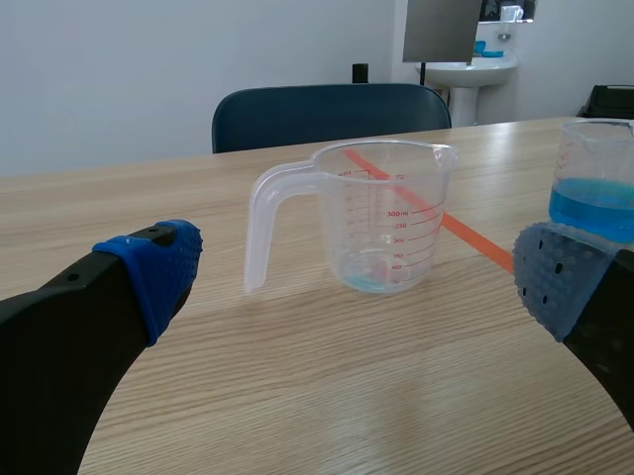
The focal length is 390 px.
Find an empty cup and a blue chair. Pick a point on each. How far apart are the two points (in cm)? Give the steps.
Empty cup: pixel (381, 216), depth ≈ 23.0 cm
Blue chair: pixel (327, 111), depth ≈ 70.3 cm
Gap in the image plane ≈ 22.5 cm
Depth gap = 70.3 - 23.0 = 47.3 cm
Total distance = sqrt(gap in the image plane^2 + depth gap^2) = sqrt(22.5^2 + 47.3^2) = 52.4 cm
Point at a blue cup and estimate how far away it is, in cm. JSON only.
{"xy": [598, 194], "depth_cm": 30.0}
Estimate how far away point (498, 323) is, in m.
0.239
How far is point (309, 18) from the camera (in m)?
1.834
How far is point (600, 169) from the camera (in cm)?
29.0
